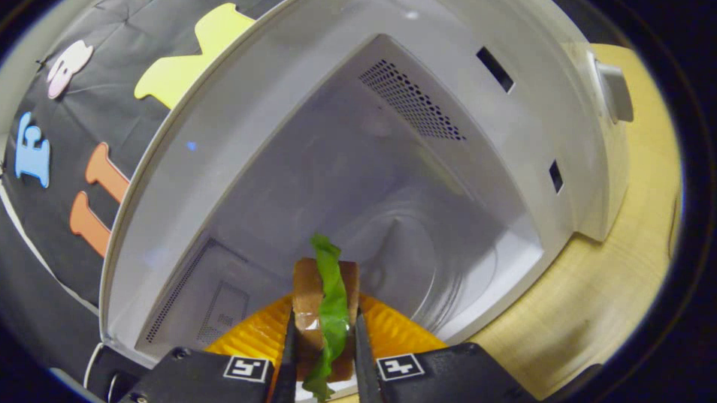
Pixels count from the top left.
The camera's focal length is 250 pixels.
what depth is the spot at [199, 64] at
Its depth is about 38.0 cm.

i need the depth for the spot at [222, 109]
Roughly 5.7 cm from the viewpoint.

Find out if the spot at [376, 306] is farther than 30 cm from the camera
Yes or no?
No.

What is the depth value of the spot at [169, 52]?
34.1 cm.

